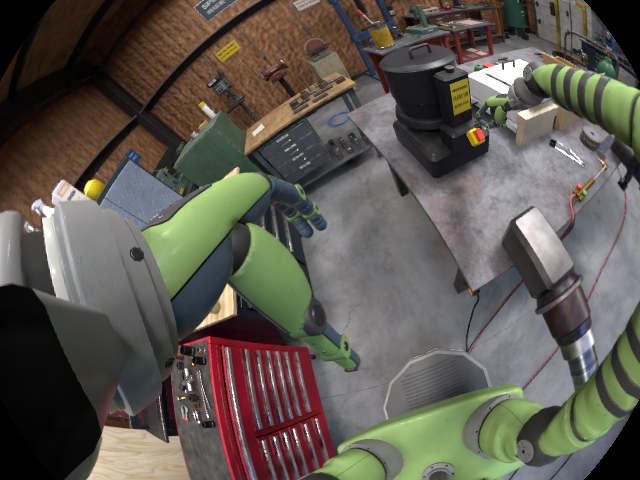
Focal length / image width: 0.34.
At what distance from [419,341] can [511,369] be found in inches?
27.61

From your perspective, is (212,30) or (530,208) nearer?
(530,208)

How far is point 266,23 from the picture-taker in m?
2.132

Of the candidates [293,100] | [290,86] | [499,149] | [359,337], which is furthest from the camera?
[290,86]

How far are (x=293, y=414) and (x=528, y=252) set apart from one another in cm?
127.5

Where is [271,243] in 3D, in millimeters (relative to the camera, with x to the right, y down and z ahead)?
(-19, 1, 85)

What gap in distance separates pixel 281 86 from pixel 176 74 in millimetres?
1968

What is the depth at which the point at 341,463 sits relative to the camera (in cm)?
30.6

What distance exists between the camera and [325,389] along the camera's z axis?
52.83 inches

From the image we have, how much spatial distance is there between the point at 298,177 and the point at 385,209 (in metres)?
0.881

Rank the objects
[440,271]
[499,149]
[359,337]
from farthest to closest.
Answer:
[359,337], [440,271], [499,149]

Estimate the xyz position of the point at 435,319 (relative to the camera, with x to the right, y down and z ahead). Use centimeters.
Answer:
(76.4, 52.6, 121.6)

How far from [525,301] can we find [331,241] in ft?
5.421

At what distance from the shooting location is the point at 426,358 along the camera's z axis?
36.83 inches

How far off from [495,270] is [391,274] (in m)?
1.043

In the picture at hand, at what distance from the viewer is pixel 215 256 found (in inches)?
2.49

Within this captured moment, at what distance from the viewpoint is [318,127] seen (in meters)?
2.961

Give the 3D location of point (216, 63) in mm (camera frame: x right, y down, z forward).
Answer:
(-1749, -2983, 2467)

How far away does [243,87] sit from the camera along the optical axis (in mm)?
2996

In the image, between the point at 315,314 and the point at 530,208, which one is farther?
the point at 530,208

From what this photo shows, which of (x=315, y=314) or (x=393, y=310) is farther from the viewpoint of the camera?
(x=393, y=310)

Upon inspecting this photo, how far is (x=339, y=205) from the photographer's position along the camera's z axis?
2060 millimetres

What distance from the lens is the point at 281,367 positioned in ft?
3.407
